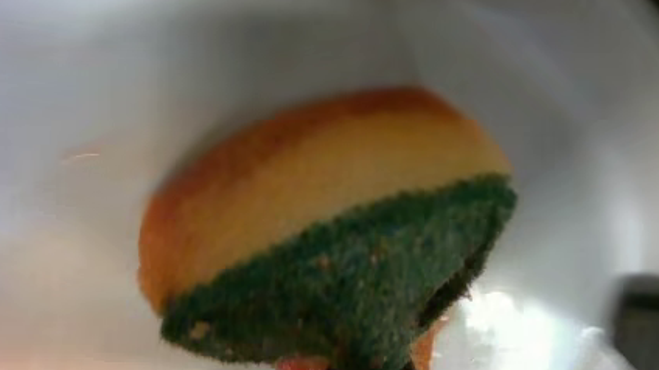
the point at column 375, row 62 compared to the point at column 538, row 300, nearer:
point at column 375, row 62
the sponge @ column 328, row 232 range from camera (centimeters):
7.7
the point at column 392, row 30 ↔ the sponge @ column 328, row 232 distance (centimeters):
3.7
